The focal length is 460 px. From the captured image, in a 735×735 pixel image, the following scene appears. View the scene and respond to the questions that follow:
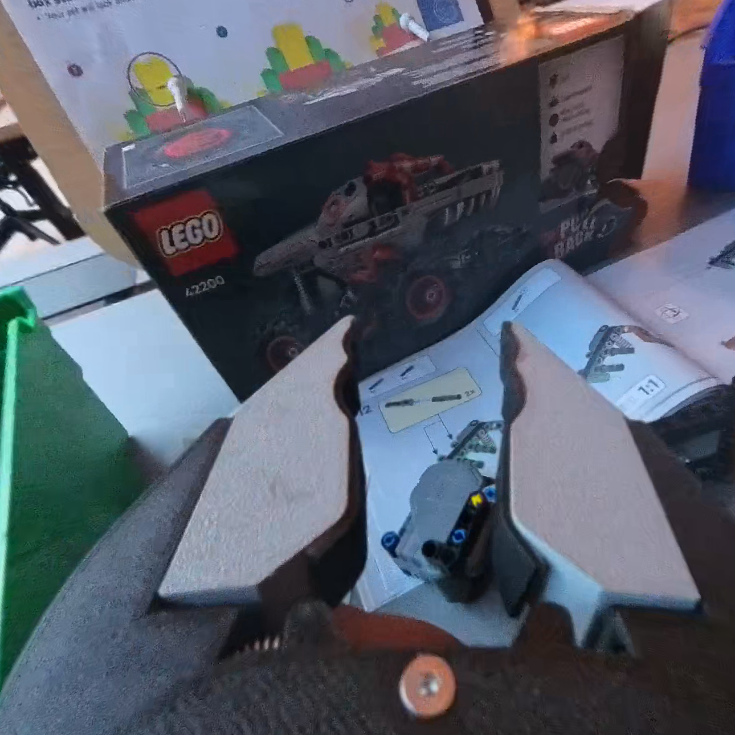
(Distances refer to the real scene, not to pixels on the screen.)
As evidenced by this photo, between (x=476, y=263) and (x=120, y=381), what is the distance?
0.261 meters

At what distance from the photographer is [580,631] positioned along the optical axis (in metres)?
0.062

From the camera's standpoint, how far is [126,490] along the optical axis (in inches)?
10.01

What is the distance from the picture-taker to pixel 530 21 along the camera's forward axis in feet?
0.816

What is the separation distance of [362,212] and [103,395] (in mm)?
236

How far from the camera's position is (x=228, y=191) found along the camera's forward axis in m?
0.197

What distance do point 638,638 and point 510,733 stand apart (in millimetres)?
21

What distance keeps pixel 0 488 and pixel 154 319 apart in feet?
0.883

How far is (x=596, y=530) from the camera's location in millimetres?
67

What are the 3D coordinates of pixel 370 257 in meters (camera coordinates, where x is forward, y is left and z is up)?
(0.236, -0.004, 0.056)

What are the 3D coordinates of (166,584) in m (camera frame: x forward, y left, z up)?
(0.069, 0.027, -0.030)

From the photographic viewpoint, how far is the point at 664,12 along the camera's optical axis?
27.0 centimetres

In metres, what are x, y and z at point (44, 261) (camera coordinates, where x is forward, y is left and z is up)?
(0.542, 0.332, 0.113)

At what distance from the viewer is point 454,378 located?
264 mm

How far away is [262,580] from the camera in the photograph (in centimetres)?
6.7

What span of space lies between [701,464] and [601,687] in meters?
0.185

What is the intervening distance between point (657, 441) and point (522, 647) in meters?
0.049

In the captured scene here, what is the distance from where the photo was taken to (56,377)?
0.772 ft
